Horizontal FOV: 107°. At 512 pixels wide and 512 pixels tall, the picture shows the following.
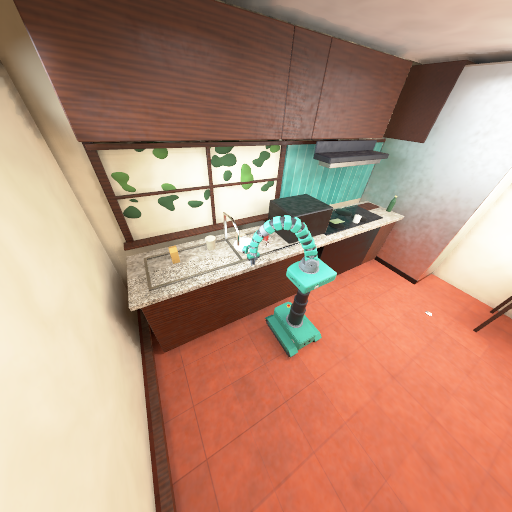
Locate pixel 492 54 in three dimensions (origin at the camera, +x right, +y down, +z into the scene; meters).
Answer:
(2.522, -2.149, 2.007)

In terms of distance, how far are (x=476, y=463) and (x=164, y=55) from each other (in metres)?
3.781

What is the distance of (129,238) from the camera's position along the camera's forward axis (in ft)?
6.283

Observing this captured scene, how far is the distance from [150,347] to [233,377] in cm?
94.3

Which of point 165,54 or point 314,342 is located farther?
point 314,342

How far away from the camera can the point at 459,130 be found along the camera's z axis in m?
2.264

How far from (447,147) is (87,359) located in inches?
161.25

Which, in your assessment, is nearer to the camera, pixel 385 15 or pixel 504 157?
pixel 385 15

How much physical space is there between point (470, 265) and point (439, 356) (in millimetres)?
1713

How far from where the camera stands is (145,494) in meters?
1.194

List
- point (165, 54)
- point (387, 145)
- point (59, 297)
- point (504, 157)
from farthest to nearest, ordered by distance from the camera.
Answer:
1. point (387, 145)
2. point (504, 157)
3. point (165, 54)
4. point (59, 297)

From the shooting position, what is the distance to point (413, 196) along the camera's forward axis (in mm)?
2829

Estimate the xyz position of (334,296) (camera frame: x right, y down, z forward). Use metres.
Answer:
(1.178, 0.608, 2.825)

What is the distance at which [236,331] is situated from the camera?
230.0 centimetres

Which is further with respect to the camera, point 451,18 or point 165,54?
point 451,18

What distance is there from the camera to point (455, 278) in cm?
310.5

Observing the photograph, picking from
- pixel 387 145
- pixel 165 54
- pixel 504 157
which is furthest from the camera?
pixel 387 145

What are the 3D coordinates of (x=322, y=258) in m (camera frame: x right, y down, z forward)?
(0.910, 0.034, 2.576)

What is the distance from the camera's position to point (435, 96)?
92.40 inches

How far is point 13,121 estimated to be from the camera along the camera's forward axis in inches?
39.62

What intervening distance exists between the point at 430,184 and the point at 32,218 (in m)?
3.999

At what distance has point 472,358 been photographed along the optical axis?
86.67 inches

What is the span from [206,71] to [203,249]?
1.427 metres
